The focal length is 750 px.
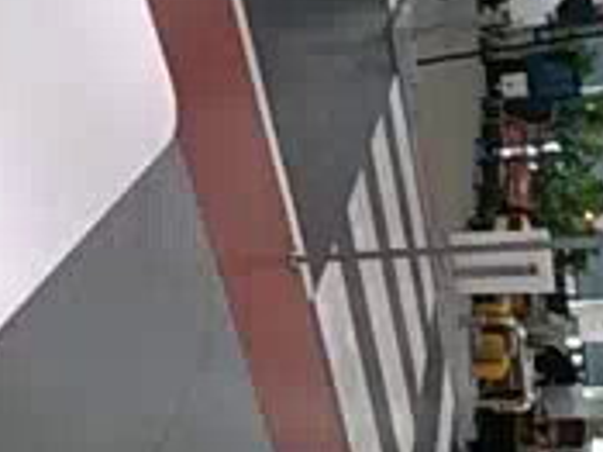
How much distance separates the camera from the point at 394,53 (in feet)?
21.630

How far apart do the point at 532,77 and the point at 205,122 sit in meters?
11.842

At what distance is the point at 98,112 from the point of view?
0.503 metres

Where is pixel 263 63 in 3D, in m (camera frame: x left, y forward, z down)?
(0.187, 3.500, -0.755)

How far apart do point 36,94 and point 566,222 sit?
1109.9 centimetres

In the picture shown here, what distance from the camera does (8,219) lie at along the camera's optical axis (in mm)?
406

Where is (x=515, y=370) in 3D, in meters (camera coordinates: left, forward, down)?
(-2.335, 8.974, 1.625)

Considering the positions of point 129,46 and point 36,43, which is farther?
point 129,46

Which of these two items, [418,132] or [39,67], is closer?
[39,67]

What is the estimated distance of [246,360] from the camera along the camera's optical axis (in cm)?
308.6

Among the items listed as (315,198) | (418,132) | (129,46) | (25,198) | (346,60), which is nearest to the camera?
(25,198)

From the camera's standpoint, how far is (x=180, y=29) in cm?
269.3

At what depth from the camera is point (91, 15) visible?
504mm

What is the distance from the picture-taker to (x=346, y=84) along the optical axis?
16.170ft

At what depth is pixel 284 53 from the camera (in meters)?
3.813

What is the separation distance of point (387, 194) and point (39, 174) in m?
5.293

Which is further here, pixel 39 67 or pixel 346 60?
pixel 346 60

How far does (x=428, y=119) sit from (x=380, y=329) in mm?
3243

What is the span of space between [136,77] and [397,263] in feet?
17.625

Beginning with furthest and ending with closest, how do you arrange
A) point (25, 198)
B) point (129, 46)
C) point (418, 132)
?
point (418, 132) > point (129, 46) > point (25, 198)

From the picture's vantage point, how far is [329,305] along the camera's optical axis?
412.3 centimetres

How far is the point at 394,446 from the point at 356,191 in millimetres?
1778

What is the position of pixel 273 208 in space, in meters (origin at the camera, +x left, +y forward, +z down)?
(0.139, 3.473, -0.080)
